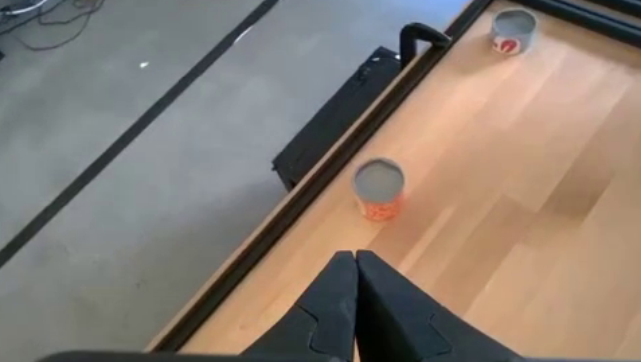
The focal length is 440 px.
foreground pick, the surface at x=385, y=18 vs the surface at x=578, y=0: the surface at x=578, y=0
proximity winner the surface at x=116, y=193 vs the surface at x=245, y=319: the surface at x=245, y=319
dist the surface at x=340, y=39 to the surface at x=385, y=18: 22 cm
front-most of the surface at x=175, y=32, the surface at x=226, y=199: the surface at x=226, y=199
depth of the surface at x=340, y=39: 194 cm
